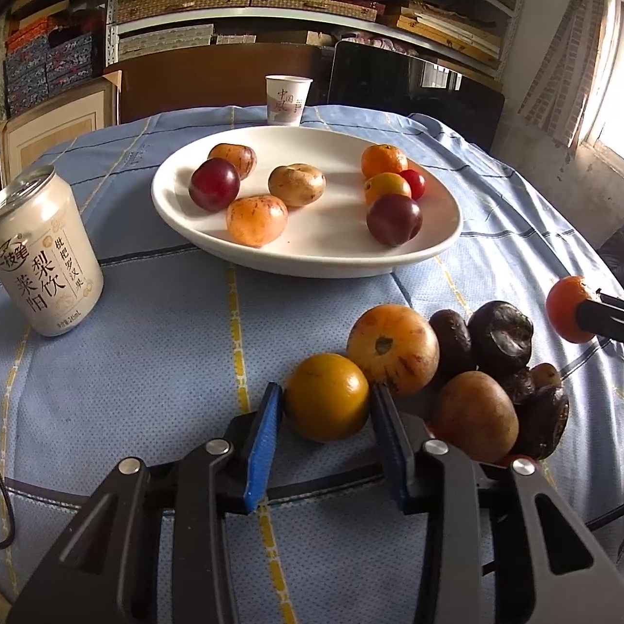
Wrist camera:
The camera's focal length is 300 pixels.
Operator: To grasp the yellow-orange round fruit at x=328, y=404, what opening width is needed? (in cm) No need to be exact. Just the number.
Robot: 3
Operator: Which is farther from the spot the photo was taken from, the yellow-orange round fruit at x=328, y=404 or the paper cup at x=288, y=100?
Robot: paper cup
